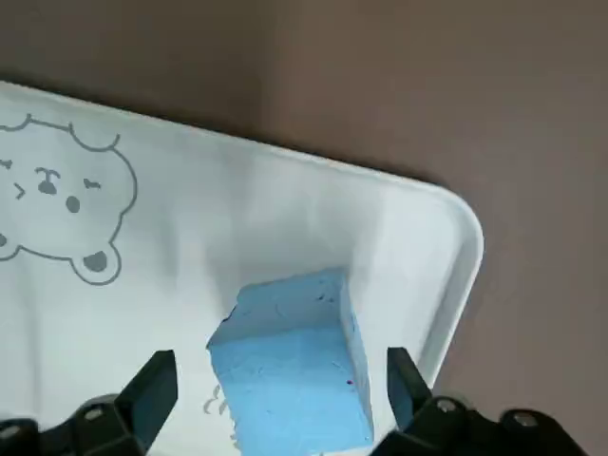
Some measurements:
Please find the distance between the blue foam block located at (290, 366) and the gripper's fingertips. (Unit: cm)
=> 1.3
